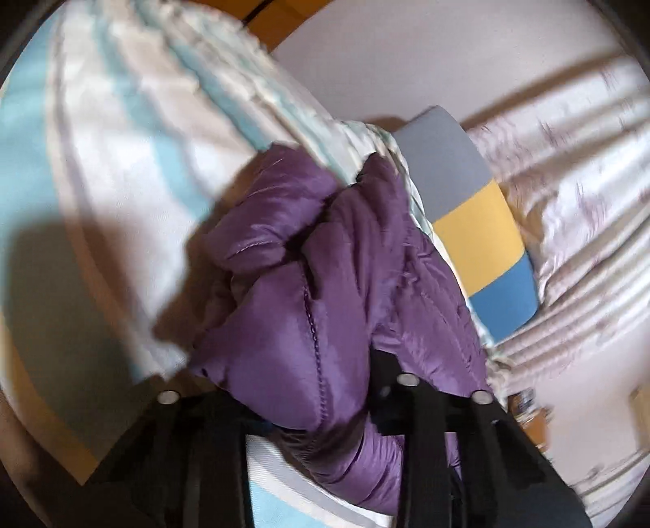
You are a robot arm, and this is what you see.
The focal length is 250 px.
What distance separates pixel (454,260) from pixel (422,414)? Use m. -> roughly 1.04m
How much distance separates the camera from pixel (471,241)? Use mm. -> roughly 923mm
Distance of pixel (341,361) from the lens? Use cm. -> roughly 9cm
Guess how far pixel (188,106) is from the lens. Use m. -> roughly 0.16m
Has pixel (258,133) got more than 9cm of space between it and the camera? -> yes
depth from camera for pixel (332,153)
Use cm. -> roughly 33cm
